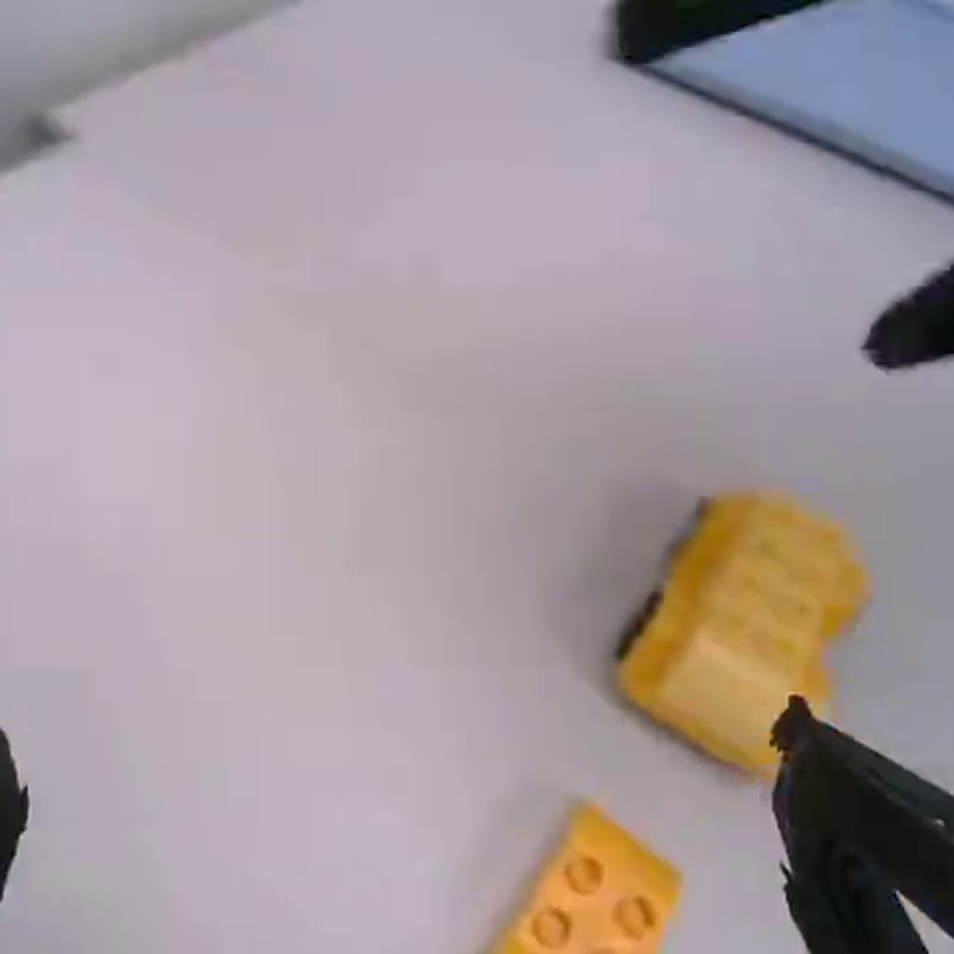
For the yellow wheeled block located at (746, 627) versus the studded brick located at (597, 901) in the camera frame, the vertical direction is up.
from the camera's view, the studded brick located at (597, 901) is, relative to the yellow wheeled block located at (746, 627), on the left.
